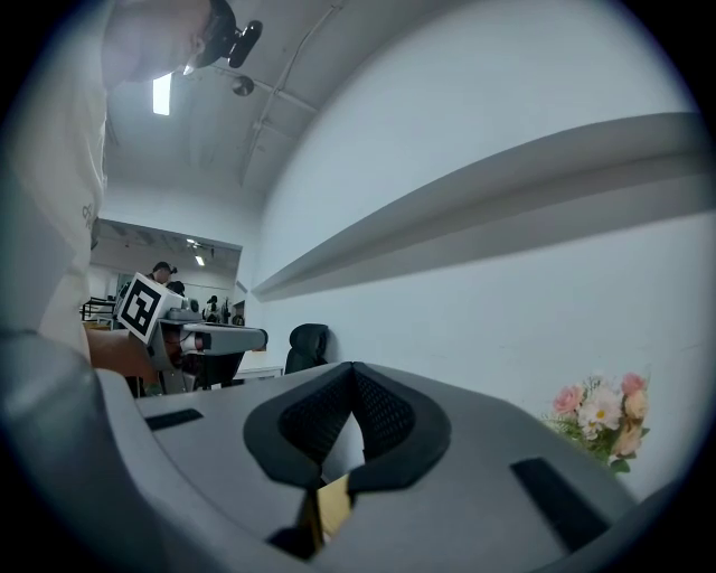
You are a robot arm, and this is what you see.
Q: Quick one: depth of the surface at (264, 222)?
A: 200.9 cm
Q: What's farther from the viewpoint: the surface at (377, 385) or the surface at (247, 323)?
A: The surface at (247, 323)
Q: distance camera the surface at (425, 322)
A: 47.5 cm
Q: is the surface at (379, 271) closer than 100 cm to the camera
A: Yep
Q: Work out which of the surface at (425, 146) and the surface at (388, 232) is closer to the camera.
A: The surface at (425, 146)
